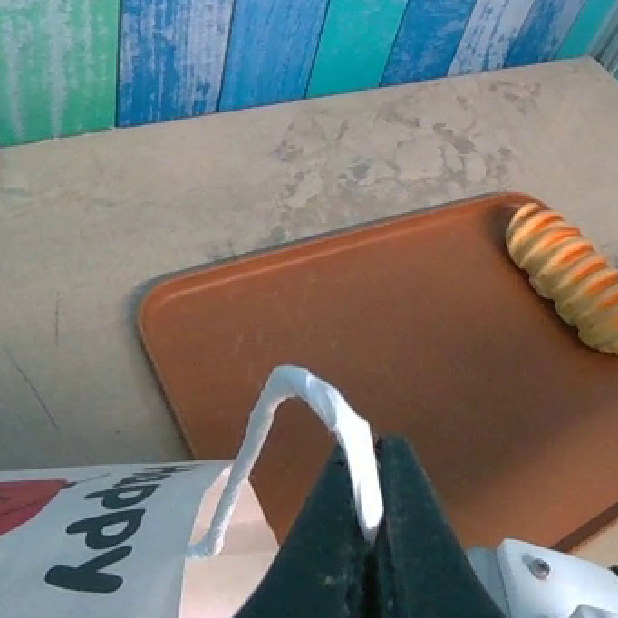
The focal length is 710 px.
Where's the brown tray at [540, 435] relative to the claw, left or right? In this image, the brown tray at [540, 435] sits on the gripper's right.
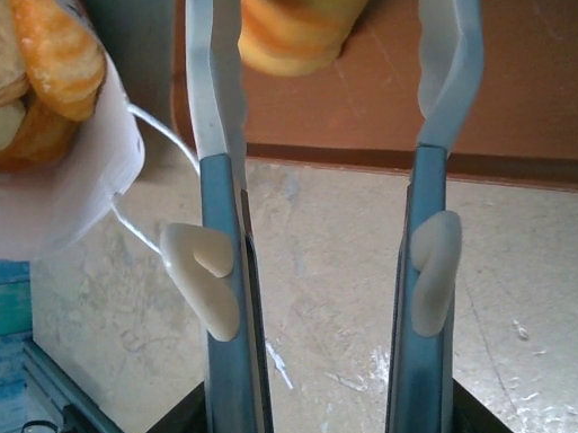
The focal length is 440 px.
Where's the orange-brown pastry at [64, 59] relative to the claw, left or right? In this image, the orange-brown pastry at [64, 59] sits on the gripper's left.
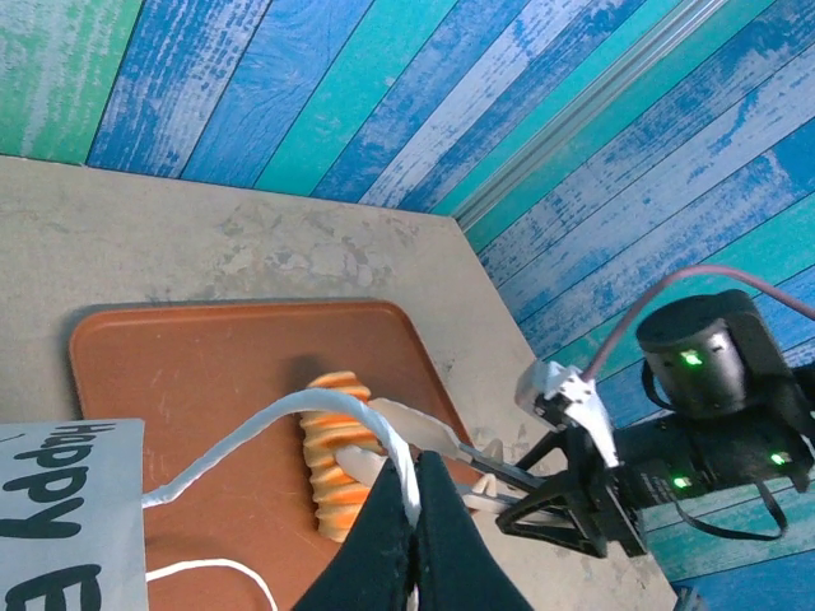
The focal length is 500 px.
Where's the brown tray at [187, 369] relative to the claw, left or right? In this image, the brown tray at [187, 369] sits on the gripper's left.
